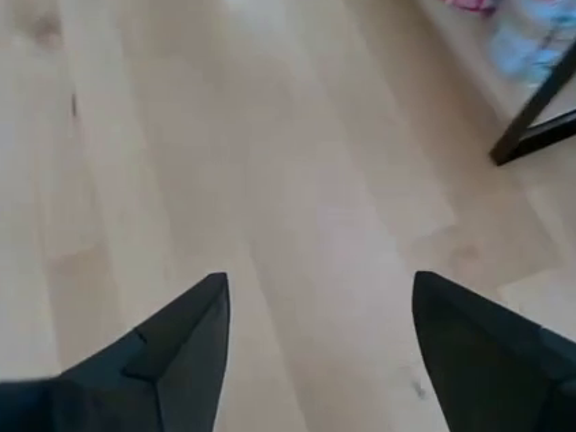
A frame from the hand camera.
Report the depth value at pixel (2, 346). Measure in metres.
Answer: 0.294 m
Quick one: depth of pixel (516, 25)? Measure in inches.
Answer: 9.7 in
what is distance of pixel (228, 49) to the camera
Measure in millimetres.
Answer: 362 mm
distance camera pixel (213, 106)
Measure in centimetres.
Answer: 34.4 cm
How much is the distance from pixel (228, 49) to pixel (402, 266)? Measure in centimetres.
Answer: 22.1 cm
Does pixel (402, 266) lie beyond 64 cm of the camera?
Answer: no
